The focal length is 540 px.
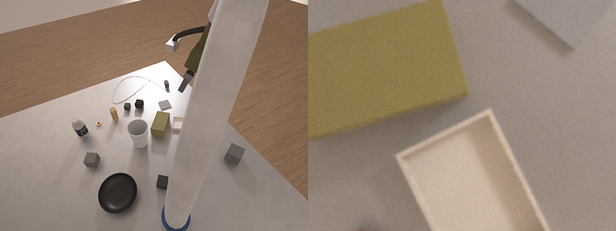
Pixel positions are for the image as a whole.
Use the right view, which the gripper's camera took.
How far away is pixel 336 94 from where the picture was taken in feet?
1.031

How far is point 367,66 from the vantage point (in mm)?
315

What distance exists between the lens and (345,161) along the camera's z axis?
1.182 feet

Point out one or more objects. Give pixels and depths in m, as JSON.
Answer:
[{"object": "box", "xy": [368, 70], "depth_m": 0.315}, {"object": "tray", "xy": [474, 195], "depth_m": 0.358}]

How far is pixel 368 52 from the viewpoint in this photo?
31.5 centimetres

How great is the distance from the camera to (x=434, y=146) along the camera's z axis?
0.359 metres

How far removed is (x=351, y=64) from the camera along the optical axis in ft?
1.033
